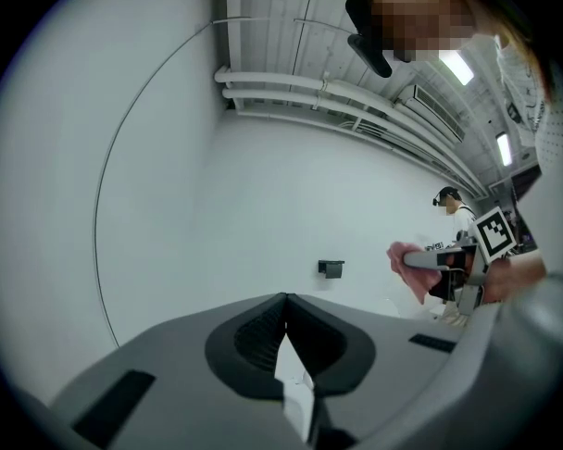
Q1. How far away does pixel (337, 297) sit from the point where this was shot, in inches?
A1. 40.1 inches

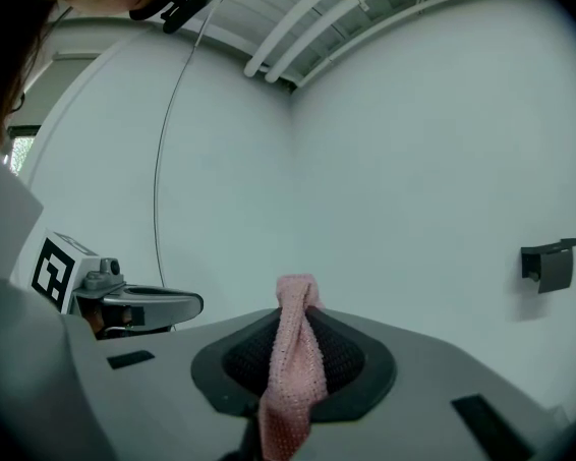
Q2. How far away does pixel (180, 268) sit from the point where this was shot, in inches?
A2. 21.6 inches

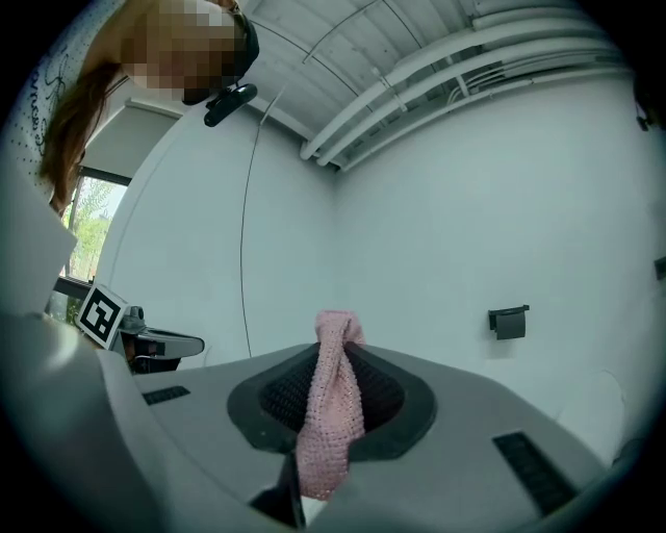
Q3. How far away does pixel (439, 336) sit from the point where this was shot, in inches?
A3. 28.4 inches

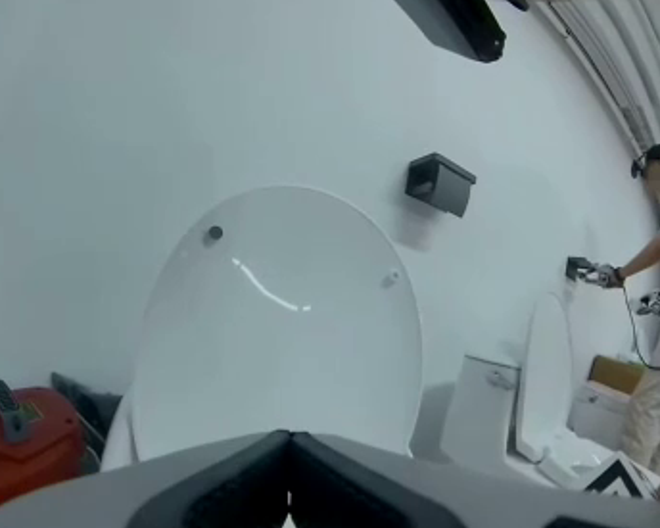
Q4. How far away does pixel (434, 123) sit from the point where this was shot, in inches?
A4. 34.9 inches

